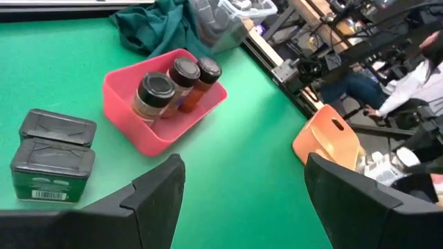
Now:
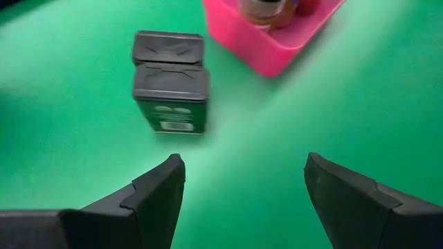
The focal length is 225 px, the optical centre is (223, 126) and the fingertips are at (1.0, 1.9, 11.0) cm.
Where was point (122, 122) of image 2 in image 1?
out of view
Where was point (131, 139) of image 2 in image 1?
out of view
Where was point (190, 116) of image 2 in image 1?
[67, 187]
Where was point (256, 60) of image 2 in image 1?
[139, 142]
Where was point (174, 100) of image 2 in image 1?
[54, 174]
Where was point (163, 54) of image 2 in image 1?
[54, 133]
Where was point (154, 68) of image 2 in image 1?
[42, 144]
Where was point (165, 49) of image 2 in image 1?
[57, 129]
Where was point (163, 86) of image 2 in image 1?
[46, 161]
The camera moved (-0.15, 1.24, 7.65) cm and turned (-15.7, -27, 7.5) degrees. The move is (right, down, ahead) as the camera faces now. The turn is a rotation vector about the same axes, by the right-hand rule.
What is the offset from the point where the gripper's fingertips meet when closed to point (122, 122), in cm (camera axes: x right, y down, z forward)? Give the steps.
In image 1: out of view, so can't triangulate
Depth ≈ 24.4 cm
Right of the camera = (x - centre x) × depth / focal length = (122 - 223) × 24.4 / 225 = -11.0 cm
Down from the camera = (y - centre y) × depth / focal length = (122 - 126) × 24.4 / 225 = -0.4 cm
Offset = (right, down, depth) - fingertips = (-11.0, -0.4, 24.4) - (1.0, 1.9, 11.0) = (-12.0, -2.3, 13.4) cm
Between the fingers? no
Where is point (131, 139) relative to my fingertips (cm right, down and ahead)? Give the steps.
In image 1: out of view, so can't triangulate
Depth ≈ 23.9 cm
Right of the camera = (x - centre x) × depth / focal length = (131 - 223) × 23.9 / 225 = -9.8 cm
Down from the camera = (y - centre y) × depth / focal length = (139 - 126) × 23.9 / 225 = 1.4 cm
Offset = (right, down, depth) - fingertips = (-9.8, 1.4, 23.9) - (1.0, 1.9, 11.0) = (-10.8, -0.5, 12.9) cm
Between the fingers? no
